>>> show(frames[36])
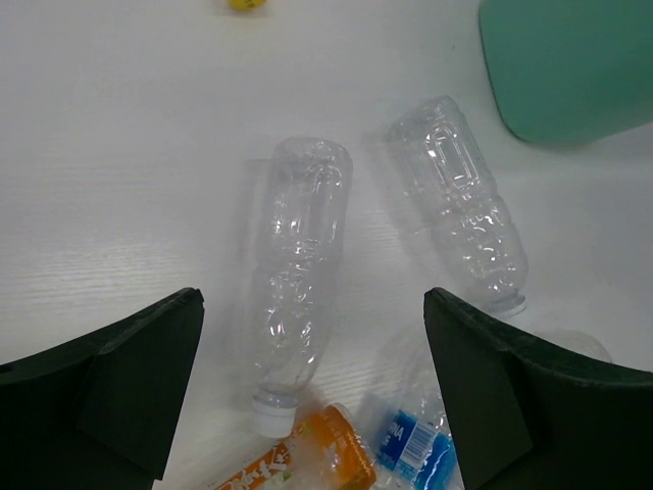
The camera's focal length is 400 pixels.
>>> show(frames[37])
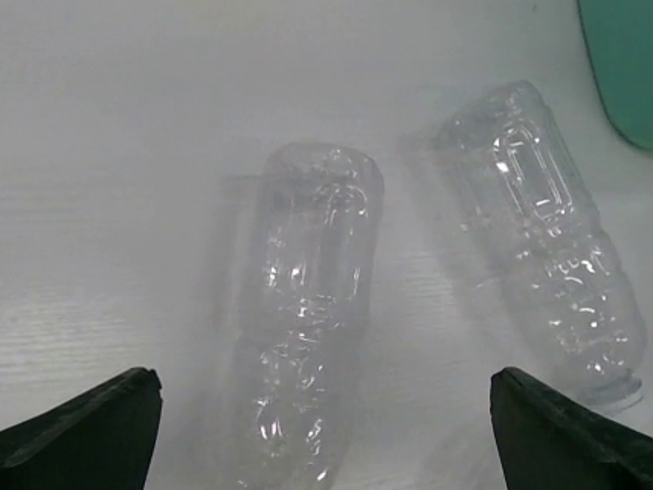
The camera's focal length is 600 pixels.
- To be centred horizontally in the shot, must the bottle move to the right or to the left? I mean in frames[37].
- left
